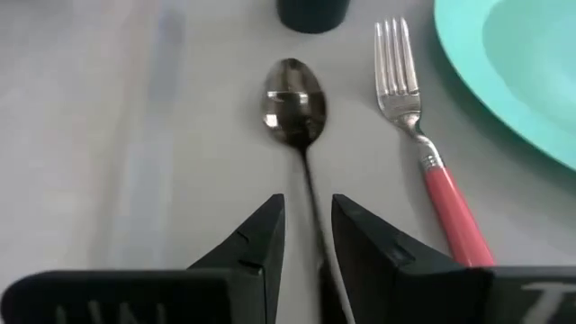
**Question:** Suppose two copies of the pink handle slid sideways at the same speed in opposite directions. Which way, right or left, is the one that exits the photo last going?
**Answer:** left

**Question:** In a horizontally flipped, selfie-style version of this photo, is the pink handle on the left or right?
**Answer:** left

